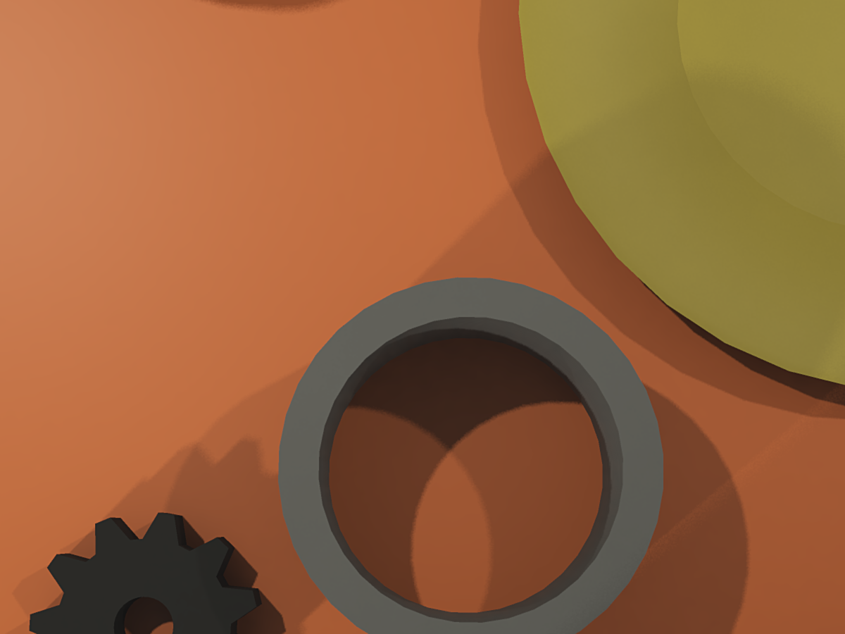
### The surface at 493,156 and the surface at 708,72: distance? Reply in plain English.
Estimated: 6.5 centimeters.

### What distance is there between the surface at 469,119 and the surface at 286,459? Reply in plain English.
About 11.9 centimeters.

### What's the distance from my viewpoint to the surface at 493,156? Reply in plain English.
Somewhere near 47.6 centimeters.

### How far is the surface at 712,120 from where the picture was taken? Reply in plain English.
The surface at 712,120 sits about 47.4 centimeters away.

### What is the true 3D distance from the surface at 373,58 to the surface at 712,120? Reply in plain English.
They're about 9.8 centimeters apart.

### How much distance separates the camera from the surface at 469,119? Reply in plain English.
47.8 centimeters, roughly.

